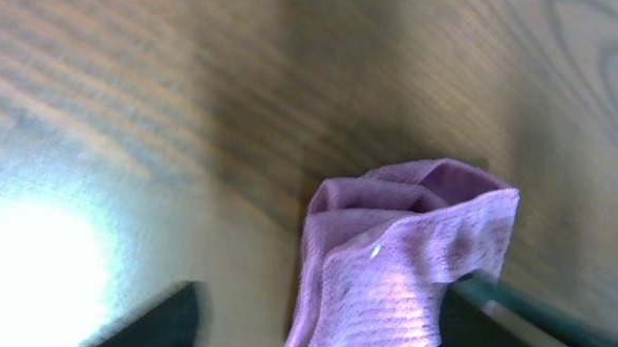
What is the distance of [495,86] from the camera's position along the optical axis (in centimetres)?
25.4

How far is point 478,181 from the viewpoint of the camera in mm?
234

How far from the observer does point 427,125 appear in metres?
0.234

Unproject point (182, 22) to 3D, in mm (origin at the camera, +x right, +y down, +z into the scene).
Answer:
(-63, -75, 170)

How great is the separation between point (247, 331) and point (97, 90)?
153 millimetres

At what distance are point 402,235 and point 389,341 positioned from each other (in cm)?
7.7

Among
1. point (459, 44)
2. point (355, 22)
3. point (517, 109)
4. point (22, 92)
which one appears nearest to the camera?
point (22, 92)

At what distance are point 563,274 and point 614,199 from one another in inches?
3.77

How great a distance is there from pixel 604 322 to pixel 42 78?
1.716 ft

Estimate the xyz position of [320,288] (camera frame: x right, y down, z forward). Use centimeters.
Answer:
(0.6, 5.6, 16.3)

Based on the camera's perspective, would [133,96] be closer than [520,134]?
Yes

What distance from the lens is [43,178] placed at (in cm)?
15.6

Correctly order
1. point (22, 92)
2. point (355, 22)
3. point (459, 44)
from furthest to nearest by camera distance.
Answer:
point (459, 44) > point (355, 22) > point (22, 92)

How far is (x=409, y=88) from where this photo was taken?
0.225 m

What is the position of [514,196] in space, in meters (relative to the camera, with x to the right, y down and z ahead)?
(0.130, 0.015, 0.211)

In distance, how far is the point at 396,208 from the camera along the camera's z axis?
0.629ft

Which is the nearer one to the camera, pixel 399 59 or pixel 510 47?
pixel 399 59

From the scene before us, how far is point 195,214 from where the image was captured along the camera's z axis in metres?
0.183

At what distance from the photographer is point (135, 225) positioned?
0.173 metres

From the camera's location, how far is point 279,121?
0.638 feet

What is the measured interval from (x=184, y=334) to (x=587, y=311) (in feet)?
1.387

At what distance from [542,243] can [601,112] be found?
135 mm
